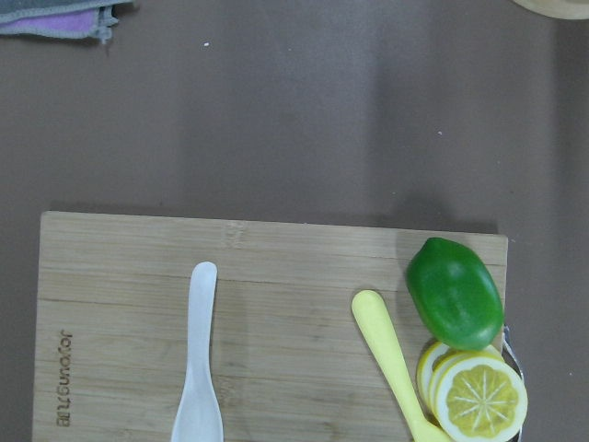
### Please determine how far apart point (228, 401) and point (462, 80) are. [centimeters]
28.0 centimeters

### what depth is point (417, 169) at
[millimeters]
304 millimeters

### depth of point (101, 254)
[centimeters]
30.3 centimeters

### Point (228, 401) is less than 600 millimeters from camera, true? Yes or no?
Yes

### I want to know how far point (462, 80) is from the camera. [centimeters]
30.1 centimeters

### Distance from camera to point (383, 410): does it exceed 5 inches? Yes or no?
Yes

